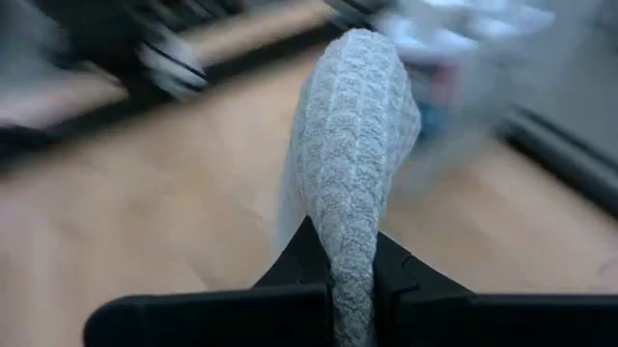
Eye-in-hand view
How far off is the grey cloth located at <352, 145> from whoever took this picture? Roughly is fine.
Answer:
around 3 in
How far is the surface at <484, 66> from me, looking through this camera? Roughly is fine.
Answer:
around 11 in
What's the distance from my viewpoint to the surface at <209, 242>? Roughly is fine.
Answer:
around 13 in
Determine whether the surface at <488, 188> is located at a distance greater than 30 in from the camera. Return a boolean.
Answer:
false
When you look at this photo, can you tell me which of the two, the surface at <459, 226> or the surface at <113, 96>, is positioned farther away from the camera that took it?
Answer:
the surface at <113, 96>
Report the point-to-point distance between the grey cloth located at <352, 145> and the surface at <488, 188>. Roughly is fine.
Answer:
around 12 in
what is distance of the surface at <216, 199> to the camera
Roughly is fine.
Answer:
around 14 in
